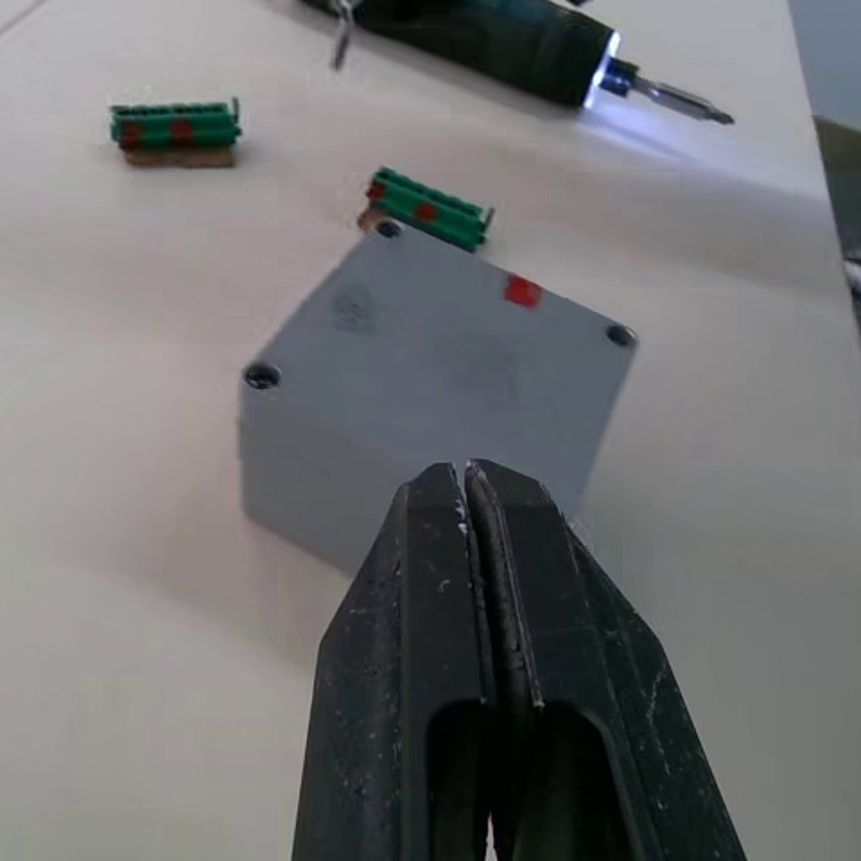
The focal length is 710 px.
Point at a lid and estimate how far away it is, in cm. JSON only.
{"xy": [469, 343], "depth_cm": 15.6}
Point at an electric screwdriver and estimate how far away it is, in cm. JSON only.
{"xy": [510, 27], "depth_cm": 30.2}
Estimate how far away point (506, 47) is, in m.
0.306
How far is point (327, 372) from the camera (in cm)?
14.3
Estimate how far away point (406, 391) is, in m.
0.144
